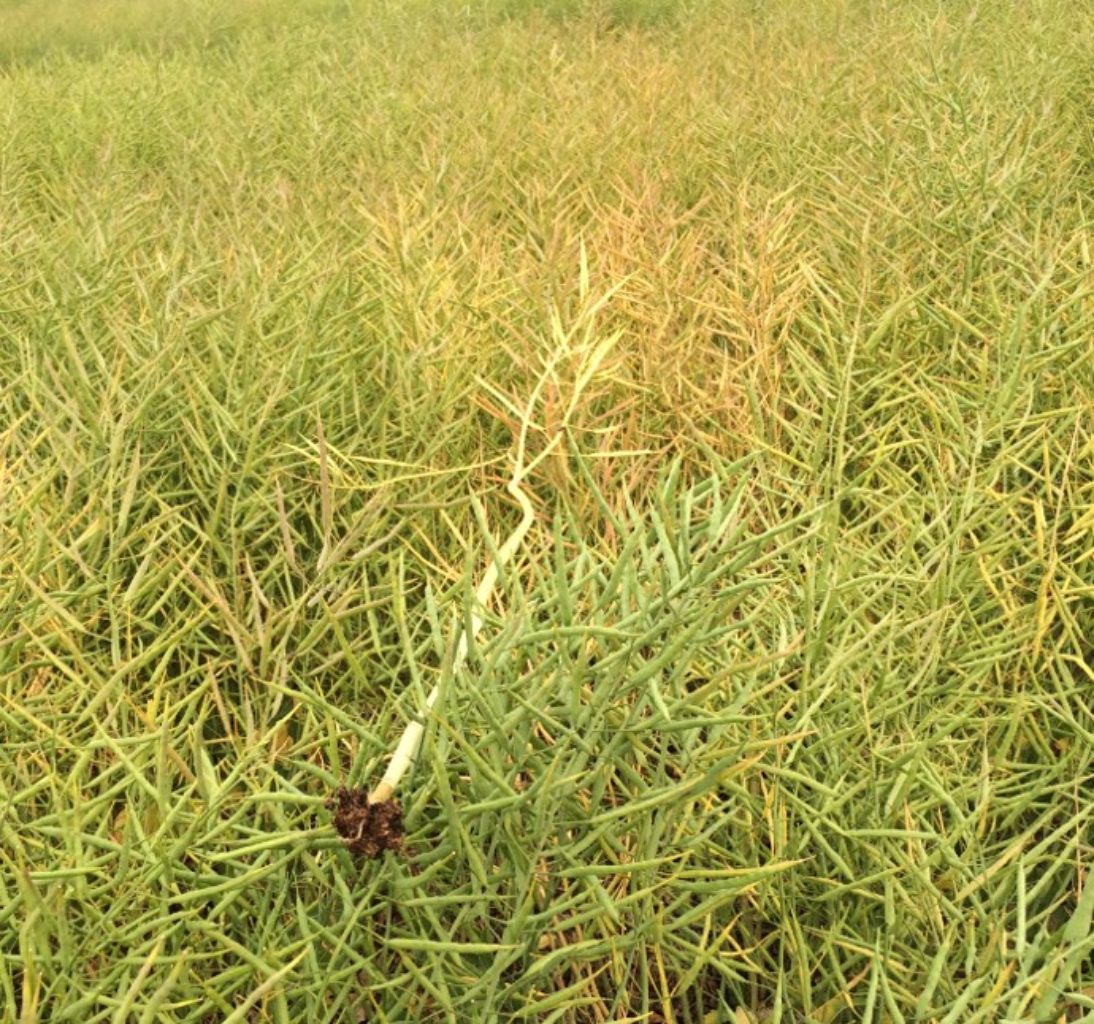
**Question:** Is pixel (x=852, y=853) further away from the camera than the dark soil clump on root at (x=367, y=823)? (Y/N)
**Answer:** Y

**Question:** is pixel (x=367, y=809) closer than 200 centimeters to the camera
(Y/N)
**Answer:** Y

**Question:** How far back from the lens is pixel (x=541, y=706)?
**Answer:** 121.2 centimeters

